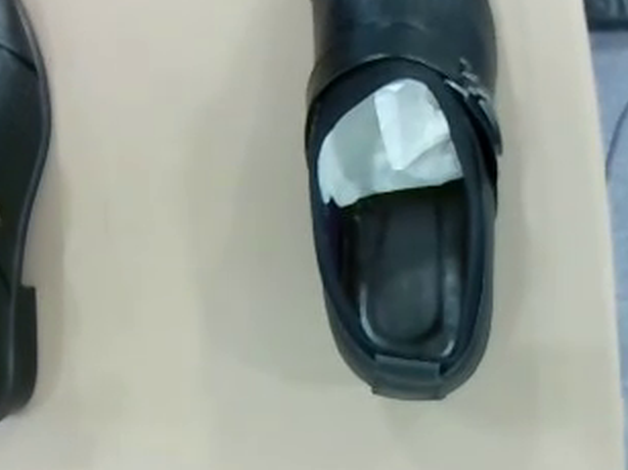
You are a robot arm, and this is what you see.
Looking through the camera, the spot at 418,21 is about 0.296 m away.
From the lens, the spot at 80,225 is about 0.393 m away.
From the spot at 418,334 to the spot at 80,225 it is 0.196 m.
The spot at 418,334 has a depth from the camera of 0.312 m.
Measured from the camera, the spot at 268,115 is 0.376 m away.
